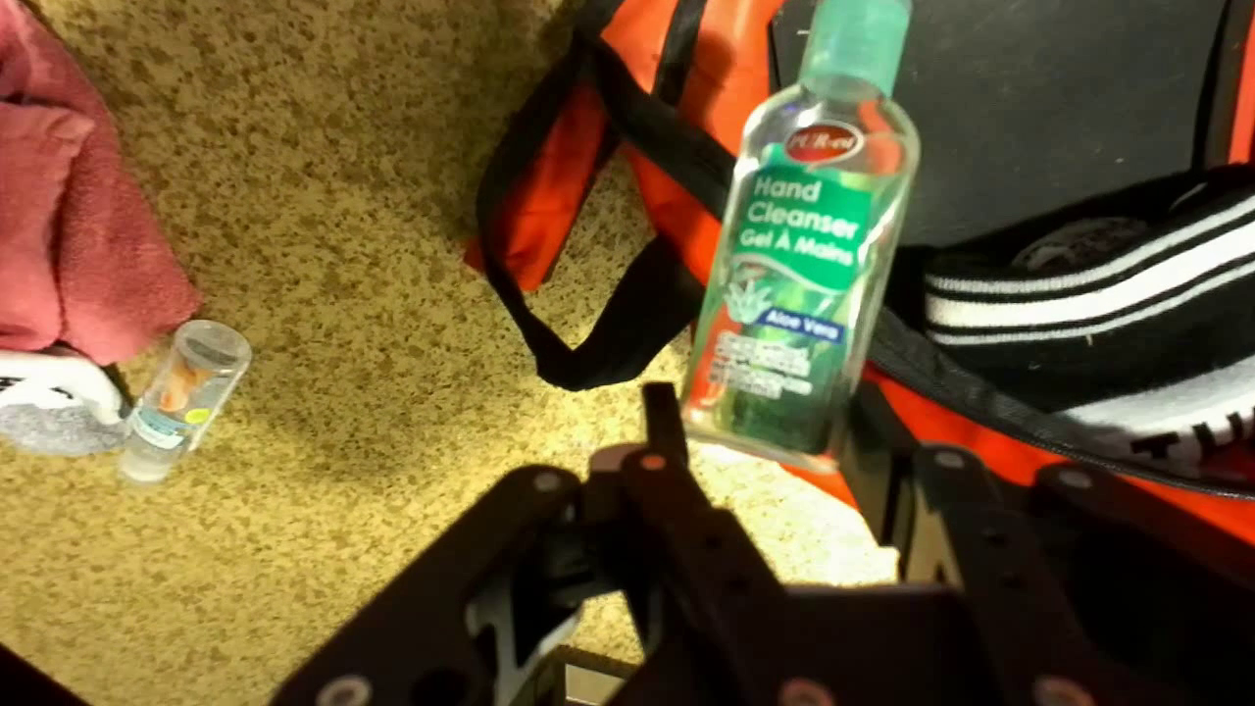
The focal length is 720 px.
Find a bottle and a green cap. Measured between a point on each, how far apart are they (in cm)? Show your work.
Bottle: pixel (829, 140), depth ≈ 14.9 cm
Green cap: pixel (856, 40), depth ≈ 15.6 cm
Offset across the image ≈ 2.5 cm
Depth offset = 15.6 − 14.9 = 0.7 cm
Distance = √(offset across the image² + depth offset²) = √(2.5² + 0.7²) = 2.6 cm
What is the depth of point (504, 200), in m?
0.325
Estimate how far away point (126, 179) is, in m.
0.317
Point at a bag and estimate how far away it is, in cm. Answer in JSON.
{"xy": [664, 75], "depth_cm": 28.0}
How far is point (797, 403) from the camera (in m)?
0.152
